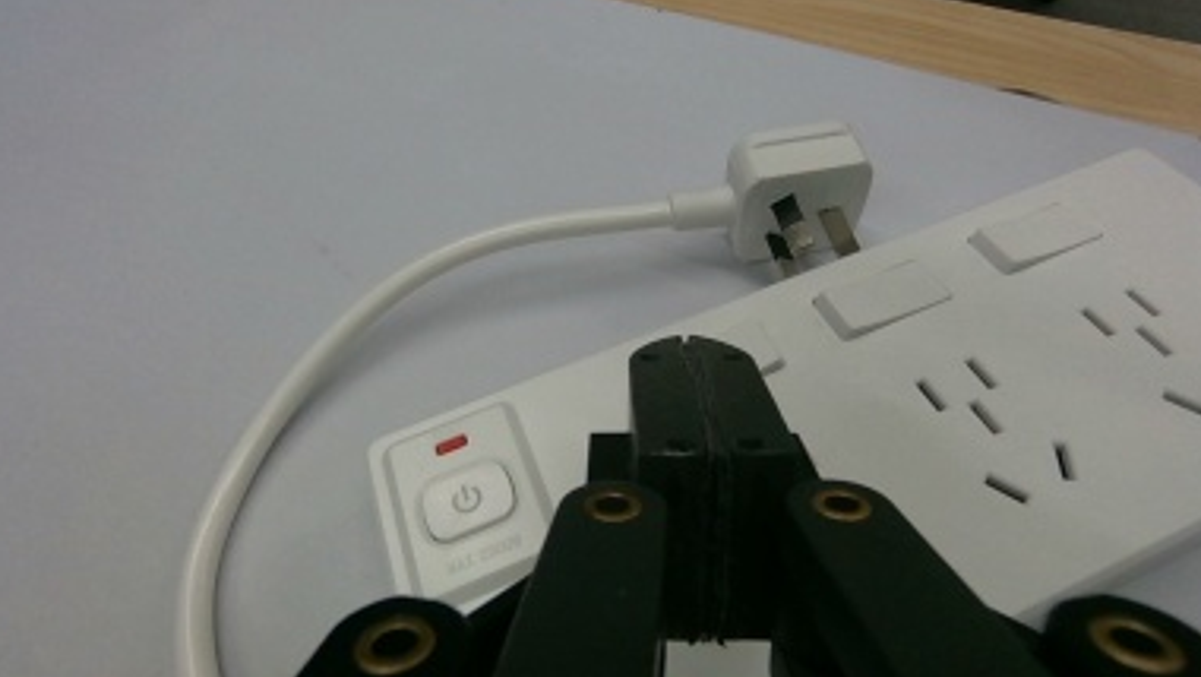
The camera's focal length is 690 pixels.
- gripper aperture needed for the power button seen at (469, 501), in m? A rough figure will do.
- about 0.02 metres
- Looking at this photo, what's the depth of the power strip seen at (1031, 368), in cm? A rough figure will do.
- about 15 centimetres
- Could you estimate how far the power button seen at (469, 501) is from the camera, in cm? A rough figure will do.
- about 14 centimetres
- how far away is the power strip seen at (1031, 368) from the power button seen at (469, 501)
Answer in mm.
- about 121 millimetres
